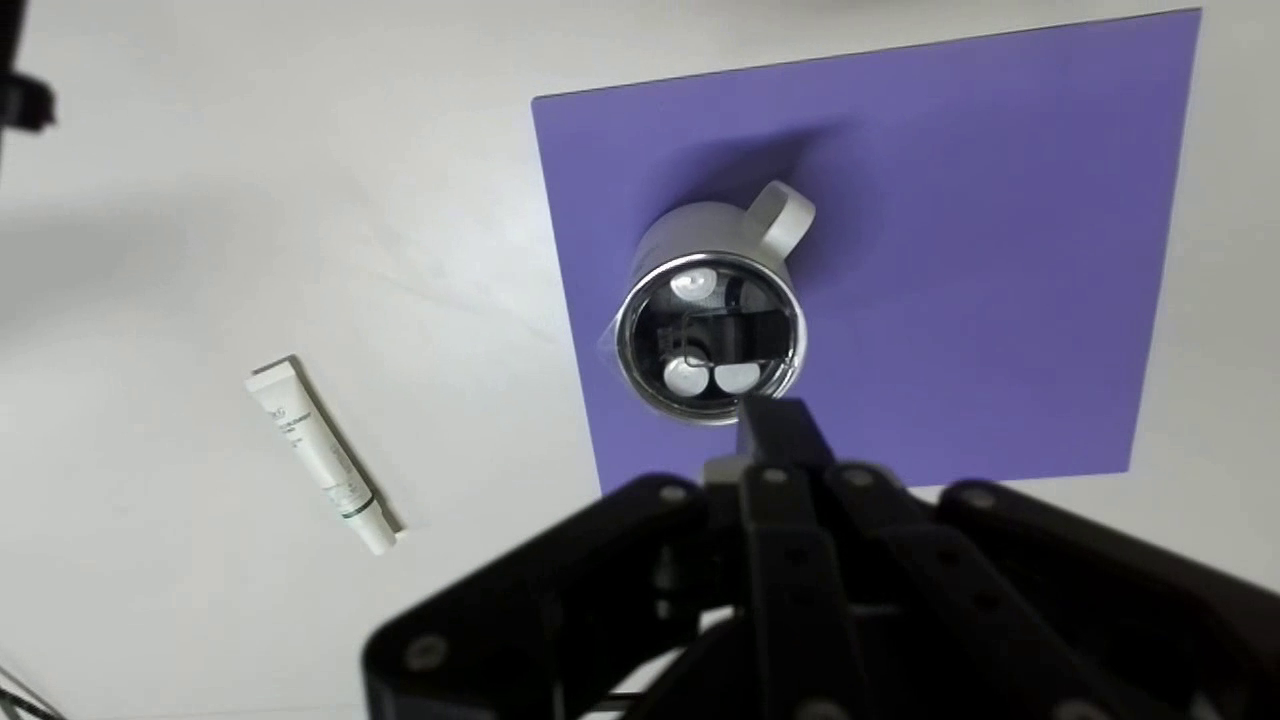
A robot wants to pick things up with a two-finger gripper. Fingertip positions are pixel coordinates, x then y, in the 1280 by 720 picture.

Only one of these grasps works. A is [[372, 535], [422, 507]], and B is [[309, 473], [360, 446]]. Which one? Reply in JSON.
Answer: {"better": "B", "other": "off_balance"}

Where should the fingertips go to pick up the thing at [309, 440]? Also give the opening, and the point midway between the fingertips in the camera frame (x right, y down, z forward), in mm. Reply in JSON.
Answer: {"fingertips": [[327, 510], [394, 479]], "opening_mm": 57, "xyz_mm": [-190, 88, 491]}

